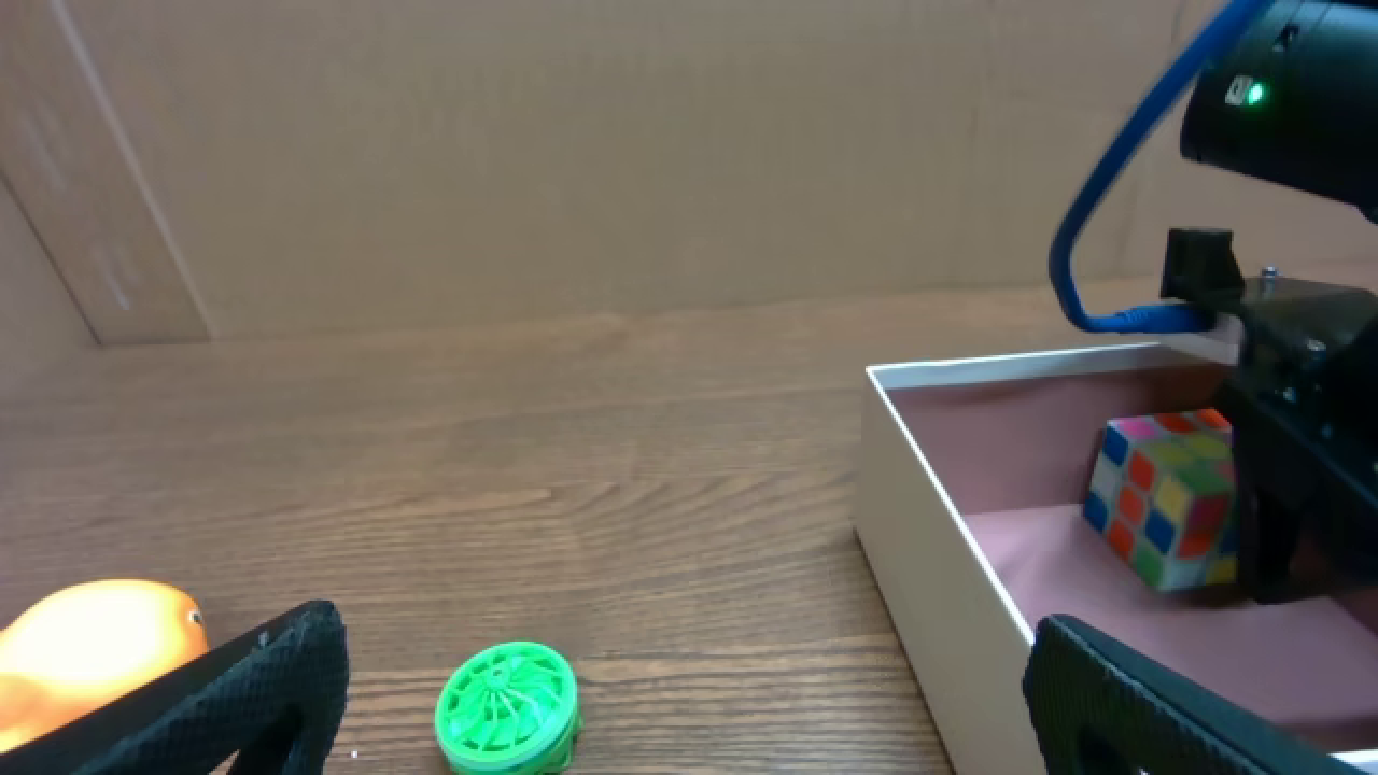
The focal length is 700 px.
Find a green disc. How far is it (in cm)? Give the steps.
Position in the image: (509, 698)
Edges: (438, 708), (578, 708)
Span in the image = 578 − 438 = 140 px
Physical span ≈ 5.1 cm
Distance = focal length × physical span / span in the image = 700 × 5.1 / 140 = 25.5 cm
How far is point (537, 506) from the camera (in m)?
0.384
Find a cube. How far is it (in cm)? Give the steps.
Position in the image: (1159, 498)
Edges: (1152, 416), (1167, 590)
Span in the image = √((1167 − 1152)² + (590 − 416)²) = 175 px
Physical span ≈ 7.7 cm
Distance = focal length × physical span / span in the image = 700 × 7.7 / 175 = 30.8 cm
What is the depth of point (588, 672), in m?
0.288
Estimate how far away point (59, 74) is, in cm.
49.5
